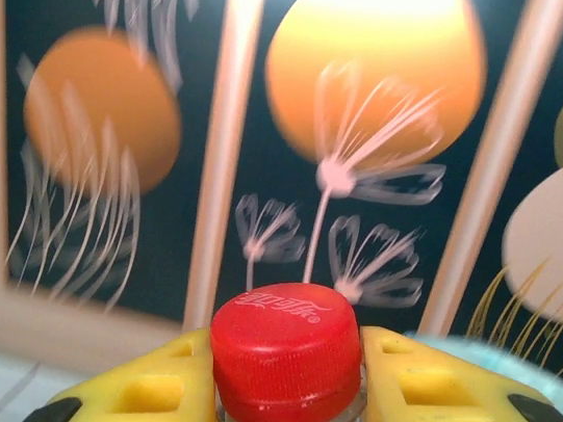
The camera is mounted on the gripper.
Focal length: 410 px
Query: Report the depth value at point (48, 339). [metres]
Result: I'd say 0.701 metres.
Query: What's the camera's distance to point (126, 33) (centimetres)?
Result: The depth is 53.2 centimetres.
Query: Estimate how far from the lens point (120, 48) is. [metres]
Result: 0.539 metres.
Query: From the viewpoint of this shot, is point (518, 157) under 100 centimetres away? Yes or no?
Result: Yes
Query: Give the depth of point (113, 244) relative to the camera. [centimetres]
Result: Roughly 63.0 centimetres from the viewpoint.
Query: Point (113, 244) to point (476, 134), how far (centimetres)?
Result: approx 53.7 centimetres
